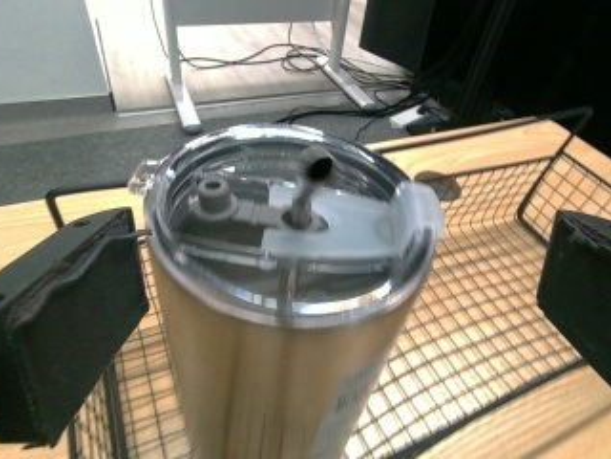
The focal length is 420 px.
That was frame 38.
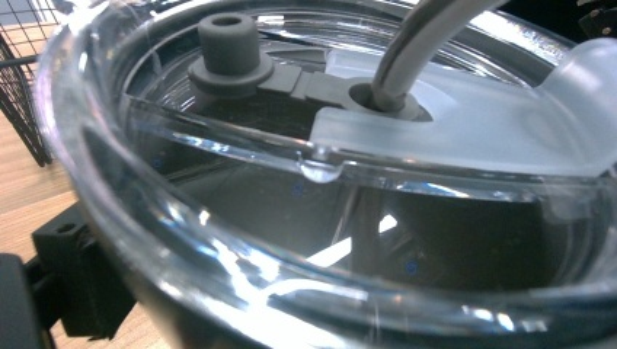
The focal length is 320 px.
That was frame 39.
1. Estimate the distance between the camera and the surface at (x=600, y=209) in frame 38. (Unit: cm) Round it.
Its depth is about 40 centimetres.
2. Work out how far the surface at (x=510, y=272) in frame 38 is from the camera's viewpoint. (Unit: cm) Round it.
Maybe 33 centimetres.
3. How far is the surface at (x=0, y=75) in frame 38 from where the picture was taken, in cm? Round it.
Estimated at 135 centimetres.
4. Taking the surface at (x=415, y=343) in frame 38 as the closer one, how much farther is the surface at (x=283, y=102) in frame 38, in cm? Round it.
It's 140 centimetres deeper.
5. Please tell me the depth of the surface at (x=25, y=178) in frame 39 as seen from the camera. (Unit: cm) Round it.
22 centimetres.
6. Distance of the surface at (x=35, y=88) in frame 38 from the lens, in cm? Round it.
Roughly 143 centimetres.
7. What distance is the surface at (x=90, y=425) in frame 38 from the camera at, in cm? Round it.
The camera is 22 centimetres from the surface at (x=90, y=425) in frame 38.
